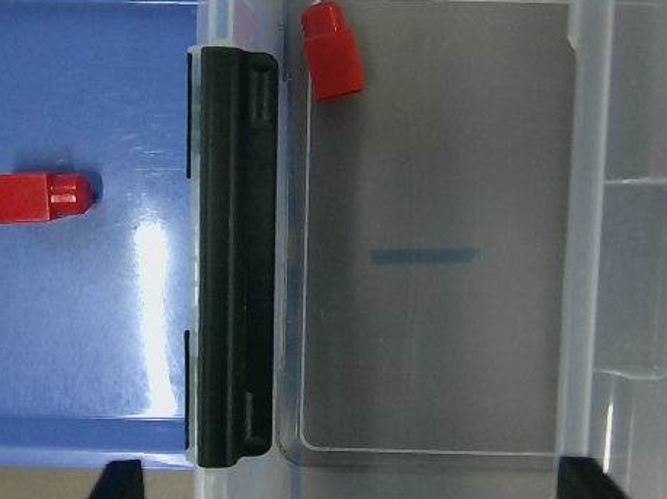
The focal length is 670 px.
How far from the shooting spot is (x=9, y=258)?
0.452 meters

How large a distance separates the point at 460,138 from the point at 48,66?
279mm

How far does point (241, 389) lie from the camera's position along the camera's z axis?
29.3 centimetres

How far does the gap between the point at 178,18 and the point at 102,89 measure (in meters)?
0.070

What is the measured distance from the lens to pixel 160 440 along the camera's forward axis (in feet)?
1.503

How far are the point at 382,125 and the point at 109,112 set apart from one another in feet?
0.599

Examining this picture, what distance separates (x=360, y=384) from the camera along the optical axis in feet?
1.544

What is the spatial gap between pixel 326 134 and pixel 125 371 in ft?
0.701

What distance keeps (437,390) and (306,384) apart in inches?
3.56

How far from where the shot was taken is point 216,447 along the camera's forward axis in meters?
0.292

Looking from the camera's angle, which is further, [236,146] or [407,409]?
[407,409]

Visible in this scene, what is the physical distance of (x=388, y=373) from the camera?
470mm

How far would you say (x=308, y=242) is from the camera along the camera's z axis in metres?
0.456

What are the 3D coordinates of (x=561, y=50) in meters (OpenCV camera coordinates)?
(0.150, -0.132, 0.445)

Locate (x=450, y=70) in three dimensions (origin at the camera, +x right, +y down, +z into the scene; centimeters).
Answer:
(7.7, -11.8, 44.4)

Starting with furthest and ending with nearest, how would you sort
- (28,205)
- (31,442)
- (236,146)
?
(31,442)
(28,205)
(236,146)

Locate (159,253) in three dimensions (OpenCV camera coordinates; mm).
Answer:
(-119, 3, 455)

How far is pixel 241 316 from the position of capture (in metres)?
0.289

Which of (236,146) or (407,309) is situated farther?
(407,309)

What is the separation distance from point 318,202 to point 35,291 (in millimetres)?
203

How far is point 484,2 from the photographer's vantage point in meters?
0.439

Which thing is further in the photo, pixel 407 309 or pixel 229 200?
pixel 407 309

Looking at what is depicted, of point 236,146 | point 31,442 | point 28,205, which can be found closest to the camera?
point 236,146
